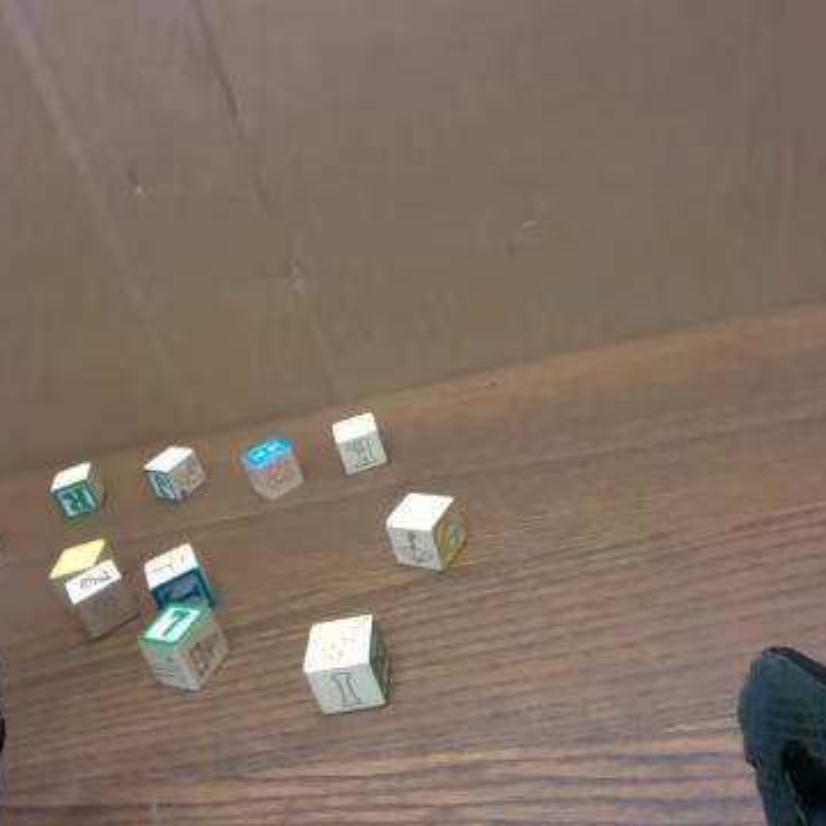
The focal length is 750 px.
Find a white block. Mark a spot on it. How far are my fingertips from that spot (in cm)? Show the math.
Where the fingertips would meet: at (386, 683), depth ≈ 9.5 cm
White block: at (345, 661), depth ≈ 32.6 cm
Ahead = object depth - fingertip depth = 32.6 - 9.5 = 23.1 cm
Right of the fingertips ≈ -1.9 cm
Down from the fingertips ≈ 7.6 cm
Distance = √(ahead² + right² + down²) = √(23.1² + (-1.9)² + 7.6²) = 24.4 cm
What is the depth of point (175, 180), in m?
0.59
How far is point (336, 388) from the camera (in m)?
0.66
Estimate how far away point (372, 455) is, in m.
0.53
